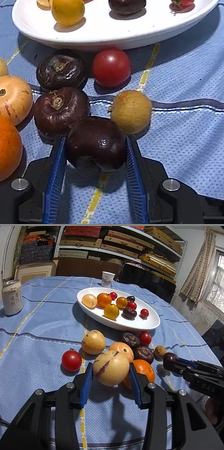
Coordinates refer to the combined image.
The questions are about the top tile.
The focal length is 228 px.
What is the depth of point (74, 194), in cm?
12.7
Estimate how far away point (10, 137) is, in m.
0.130
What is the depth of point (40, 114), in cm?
15.6
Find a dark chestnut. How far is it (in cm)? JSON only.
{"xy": [96, 149], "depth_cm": 10.7}
